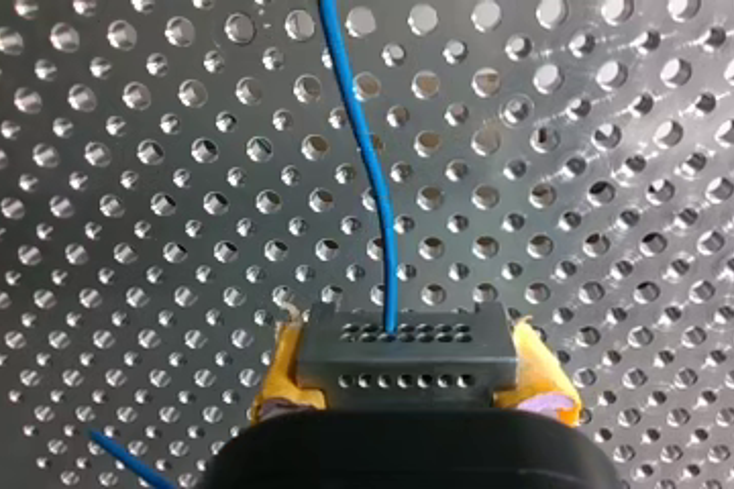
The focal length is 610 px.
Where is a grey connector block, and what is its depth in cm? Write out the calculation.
Location: (437, 365)
Opposite edges: (298, 356), (514, 356)
Apparent span = 514 − 298 = 216 px
Actual span ≈ 4.0 cm
Depth = focal length × actual span ÷ apparent span = 610 × 4.0 ÷ 216 = 11.3 cm
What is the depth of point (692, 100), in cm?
20.3
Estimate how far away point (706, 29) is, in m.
0.193
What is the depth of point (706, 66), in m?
0.198
